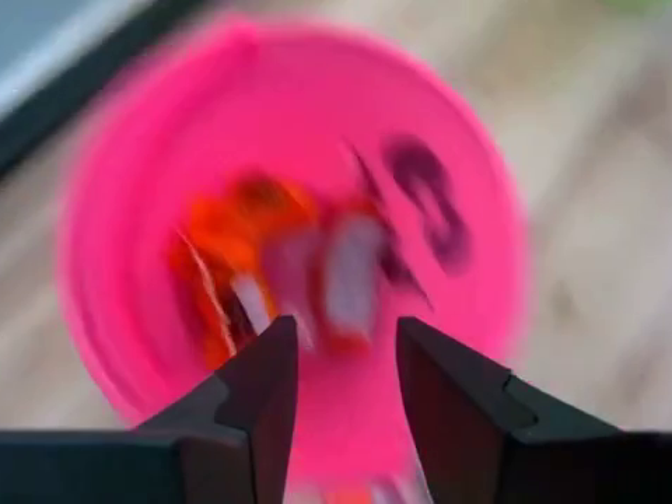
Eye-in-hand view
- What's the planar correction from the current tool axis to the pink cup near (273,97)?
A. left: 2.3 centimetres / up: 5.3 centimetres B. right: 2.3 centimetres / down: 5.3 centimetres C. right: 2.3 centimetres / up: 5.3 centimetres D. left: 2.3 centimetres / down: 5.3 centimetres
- A. left: 2.3 centimetres / up: 5.3 centimetres
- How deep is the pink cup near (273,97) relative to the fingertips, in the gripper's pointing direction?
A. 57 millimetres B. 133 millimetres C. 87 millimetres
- C. 87 millimetres
